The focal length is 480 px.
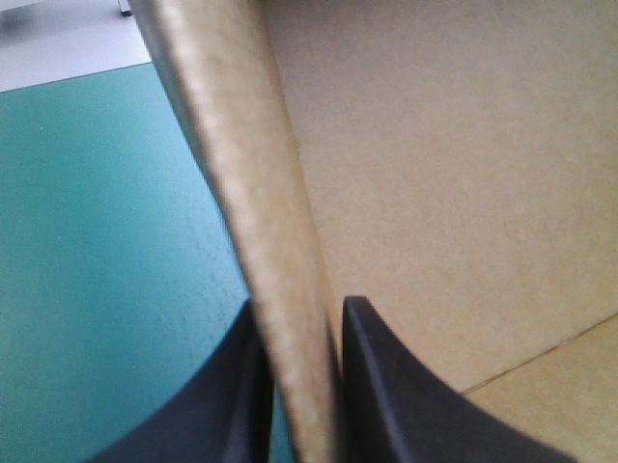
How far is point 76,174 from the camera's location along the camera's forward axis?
0.406 metres

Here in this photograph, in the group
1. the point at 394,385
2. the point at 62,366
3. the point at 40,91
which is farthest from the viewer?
the point at 40,91

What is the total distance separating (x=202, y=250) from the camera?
1.226 feet

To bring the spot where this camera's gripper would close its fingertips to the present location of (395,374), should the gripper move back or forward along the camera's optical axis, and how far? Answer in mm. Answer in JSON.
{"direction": "back", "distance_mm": 39}

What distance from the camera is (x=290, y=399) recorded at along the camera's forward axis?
0.257 ft

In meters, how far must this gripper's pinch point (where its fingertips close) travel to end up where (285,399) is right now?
0.042

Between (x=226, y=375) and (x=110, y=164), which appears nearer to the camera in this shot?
(x=226, y=375)

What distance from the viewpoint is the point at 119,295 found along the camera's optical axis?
351 mm

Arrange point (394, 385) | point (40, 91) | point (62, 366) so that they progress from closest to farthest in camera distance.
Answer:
1. point (394, 385)
2. point (62, 366)
3. point (40, 91)

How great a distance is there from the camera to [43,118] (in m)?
0.436

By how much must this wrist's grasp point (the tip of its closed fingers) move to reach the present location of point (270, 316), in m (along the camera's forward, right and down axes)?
(-0.043, -0.007, -0.014)

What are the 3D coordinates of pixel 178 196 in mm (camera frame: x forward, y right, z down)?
(398, -106, -10)

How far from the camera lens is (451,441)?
0.200 feet

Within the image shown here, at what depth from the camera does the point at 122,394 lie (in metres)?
0.316

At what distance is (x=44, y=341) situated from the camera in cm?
33.1

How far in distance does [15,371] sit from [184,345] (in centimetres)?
11.0

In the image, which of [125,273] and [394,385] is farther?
[125,273]

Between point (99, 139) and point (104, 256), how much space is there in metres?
0.118

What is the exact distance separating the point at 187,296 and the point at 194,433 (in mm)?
299

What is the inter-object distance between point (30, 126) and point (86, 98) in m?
0.054

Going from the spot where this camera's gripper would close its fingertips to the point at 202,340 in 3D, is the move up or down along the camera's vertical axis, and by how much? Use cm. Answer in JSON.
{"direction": "down", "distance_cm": 6.2}

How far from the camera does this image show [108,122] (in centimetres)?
43.7

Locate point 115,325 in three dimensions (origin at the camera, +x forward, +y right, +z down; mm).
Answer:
(339, -134, 83)

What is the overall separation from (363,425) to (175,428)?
37 mm

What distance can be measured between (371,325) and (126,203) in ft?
1.102

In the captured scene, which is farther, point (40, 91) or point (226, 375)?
point (40, 91)

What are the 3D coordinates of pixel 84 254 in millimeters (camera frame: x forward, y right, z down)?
(367, -168, 36)
